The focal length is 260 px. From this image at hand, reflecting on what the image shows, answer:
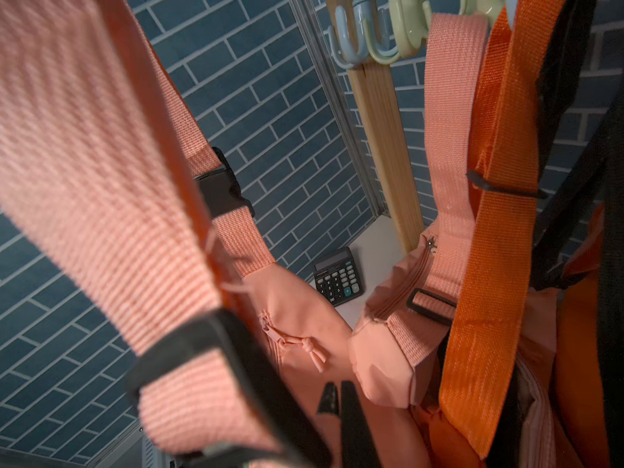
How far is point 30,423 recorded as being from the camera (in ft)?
1.939

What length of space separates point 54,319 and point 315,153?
2.101 feet

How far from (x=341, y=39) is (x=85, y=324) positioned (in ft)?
2.255

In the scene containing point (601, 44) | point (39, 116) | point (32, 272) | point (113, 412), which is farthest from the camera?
point (113, 412)

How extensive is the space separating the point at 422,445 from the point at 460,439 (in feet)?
0.213

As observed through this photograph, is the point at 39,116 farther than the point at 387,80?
No

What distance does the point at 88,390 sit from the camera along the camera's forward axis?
2.045ft

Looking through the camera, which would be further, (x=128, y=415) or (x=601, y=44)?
(x=128, y=415)

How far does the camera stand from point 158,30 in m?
0.490

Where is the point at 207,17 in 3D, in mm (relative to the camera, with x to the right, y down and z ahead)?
(-189, -370, 512)

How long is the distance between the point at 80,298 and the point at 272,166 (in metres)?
0.467

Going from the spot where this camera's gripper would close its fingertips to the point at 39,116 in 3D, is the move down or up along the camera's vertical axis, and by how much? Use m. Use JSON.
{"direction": "up", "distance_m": 0.071}

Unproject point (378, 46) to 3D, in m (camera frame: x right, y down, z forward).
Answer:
(0.060, -0.155, 0.234)

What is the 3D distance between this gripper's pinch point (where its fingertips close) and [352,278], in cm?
57.6

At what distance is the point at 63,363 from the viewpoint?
0.584 metres

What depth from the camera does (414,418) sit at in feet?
0.270

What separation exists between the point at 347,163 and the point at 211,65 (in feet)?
1.276

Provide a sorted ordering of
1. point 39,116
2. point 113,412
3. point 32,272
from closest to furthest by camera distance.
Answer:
point 39,116, point 32,272, point 113,412

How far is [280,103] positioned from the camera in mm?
620

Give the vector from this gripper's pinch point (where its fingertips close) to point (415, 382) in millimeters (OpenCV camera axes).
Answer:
(44, 17, 35)

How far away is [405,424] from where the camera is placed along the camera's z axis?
0.118m

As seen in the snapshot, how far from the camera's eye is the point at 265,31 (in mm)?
560

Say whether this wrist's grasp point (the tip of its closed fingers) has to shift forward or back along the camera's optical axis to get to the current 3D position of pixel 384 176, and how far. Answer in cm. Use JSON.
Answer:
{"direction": "forward", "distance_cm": 25.2}

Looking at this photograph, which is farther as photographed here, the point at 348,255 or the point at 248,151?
the point at 348,255

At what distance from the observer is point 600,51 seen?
26.8cm

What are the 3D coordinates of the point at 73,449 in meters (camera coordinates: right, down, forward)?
(-0.560, 0.475, 0.653)

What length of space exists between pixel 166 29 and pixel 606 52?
2.075 ft
